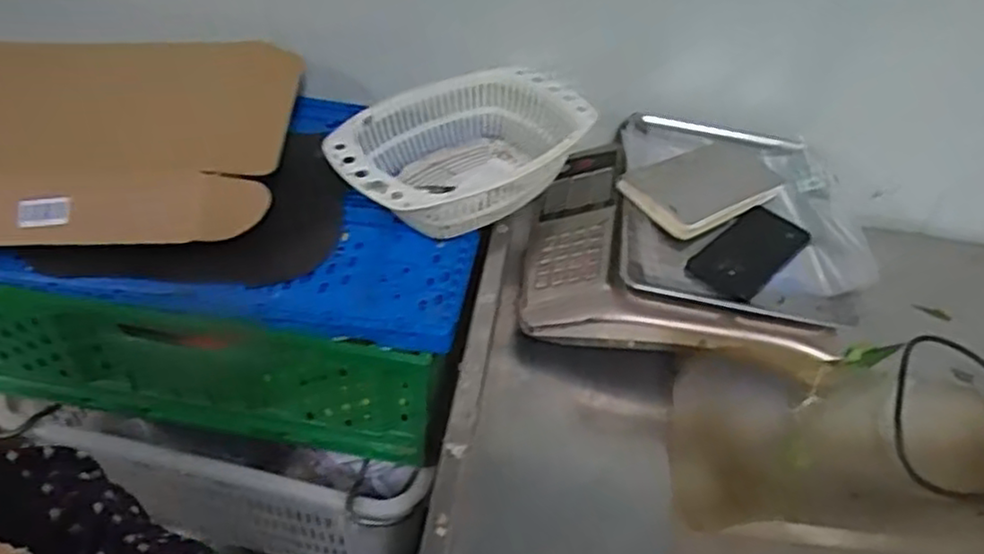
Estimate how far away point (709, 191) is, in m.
0.800
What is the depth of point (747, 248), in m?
0.755
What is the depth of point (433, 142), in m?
0.800
